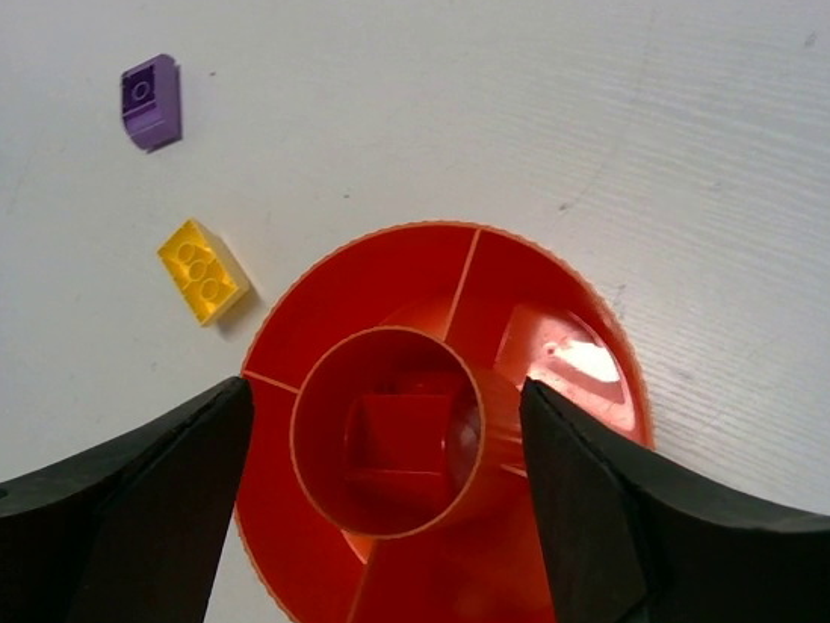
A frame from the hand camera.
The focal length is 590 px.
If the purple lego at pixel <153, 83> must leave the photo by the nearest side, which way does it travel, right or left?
left
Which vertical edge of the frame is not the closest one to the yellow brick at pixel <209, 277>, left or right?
right
